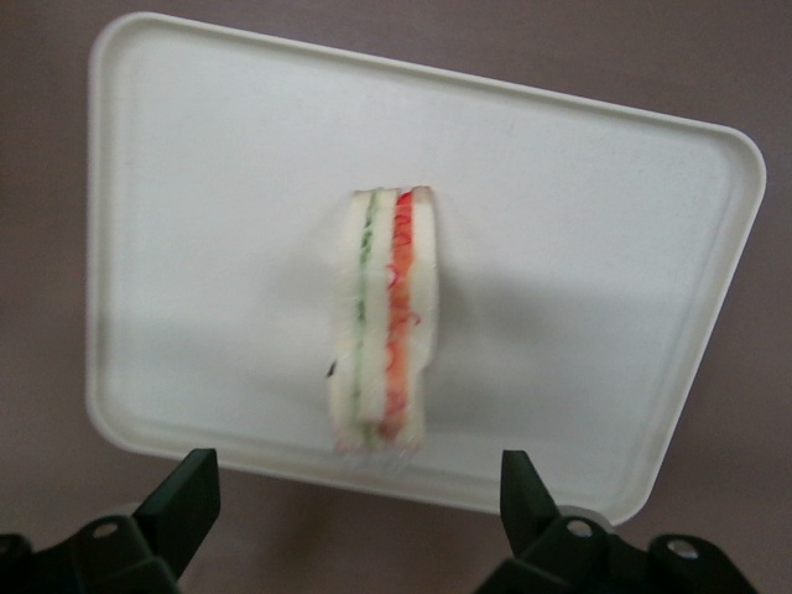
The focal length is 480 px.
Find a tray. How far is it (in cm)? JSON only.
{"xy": [582, 272], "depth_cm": 29.3}
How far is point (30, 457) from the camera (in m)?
0.337
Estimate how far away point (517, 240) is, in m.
0.289
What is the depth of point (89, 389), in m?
0.315
